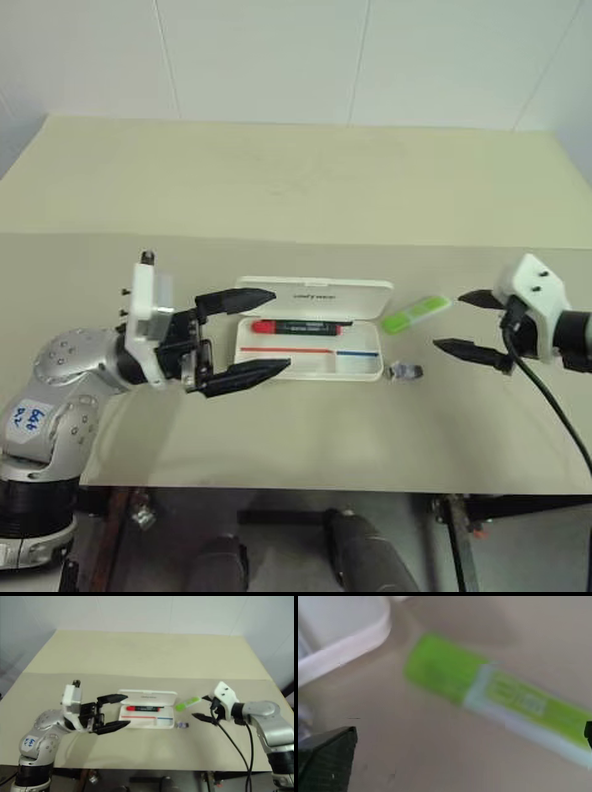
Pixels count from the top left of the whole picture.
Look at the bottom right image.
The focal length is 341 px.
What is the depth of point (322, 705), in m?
0.151
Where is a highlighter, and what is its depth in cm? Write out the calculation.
Location: (506, 696)
Edges: (498, 720), (517, 680)
Apparent size = sqrt((517 - 498)^2 + (720 - 680)^2) = 44 px
Physical size: about 2.1 cm
Distance from the camera = focal length * physical size / apparent size = 341 * 2.1 / 44 = 16.3 cm
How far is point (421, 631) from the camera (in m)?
0.176
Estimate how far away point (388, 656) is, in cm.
16.7
